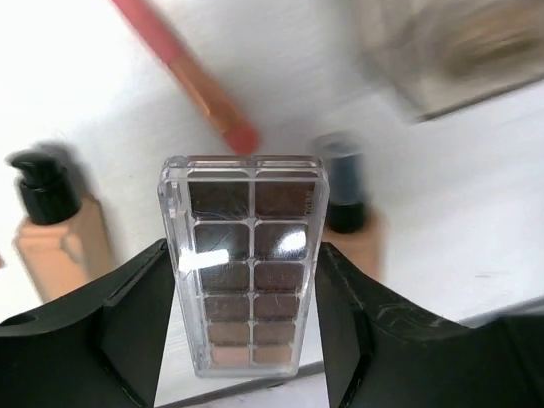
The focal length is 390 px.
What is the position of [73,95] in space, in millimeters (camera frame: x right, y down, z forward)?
(-88, -48, 171)

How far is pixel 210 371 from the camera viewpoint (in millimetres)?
179

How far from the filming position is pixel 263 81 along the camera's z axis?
0.582 ft

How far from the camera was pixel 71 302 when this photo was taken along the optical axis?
84 millimetres

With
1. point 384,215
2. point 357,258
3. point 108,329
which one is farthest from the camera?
point 384,215

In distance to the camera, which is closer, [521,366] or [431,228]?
[521,366]

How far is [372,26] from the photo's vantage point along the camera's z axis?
0.168 meters

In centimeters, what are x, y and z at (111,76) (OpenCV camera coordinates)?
(-7.0, -5.6, 16.8)

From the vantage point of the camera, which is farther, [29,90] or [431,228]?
[431,228]

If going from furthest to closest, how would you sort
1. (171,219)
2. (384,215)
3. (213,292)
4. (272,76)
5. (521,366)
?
(384,215)
(272,76)
(213,292)
(171,219)
(521,366)

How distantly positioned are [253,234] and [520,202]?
18.7cm

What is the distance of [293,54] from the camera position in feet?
0.565

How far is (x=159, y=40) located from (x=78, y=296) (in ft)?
0.362

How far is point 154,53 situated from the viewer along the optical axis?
0.539 feet

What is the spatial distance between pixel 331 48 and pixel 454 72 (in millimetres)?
55

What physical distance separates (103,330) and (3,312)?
8.58 inches

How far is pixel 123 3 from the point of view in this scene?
5.78 inches

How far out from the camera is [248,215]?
12.6cm

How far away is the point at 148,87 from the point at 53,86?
4.1cm

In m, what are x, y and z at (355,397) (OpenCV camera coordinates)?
(0.017, 0.040, 0.081)

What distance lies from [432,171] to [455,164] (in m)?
0.013

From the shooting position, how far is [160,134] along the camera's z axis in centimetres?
18.6

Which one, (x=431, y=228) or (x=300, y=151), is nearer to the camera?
(x=300, y=151)
